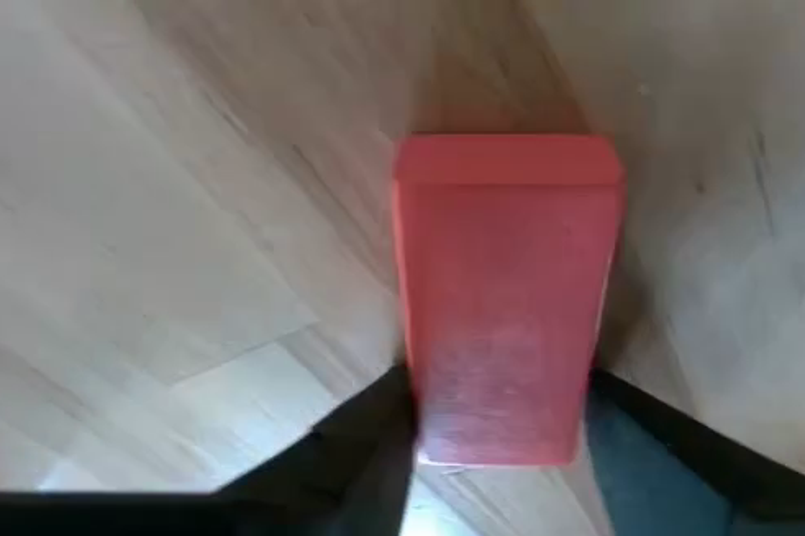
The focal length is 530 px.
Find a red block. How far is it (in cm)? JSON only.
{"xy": [507, 207], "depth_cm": 6.7}
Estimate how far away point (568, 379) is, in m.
0.086
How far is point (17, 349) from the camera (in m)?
0.107
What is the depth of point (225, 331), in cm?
10.1
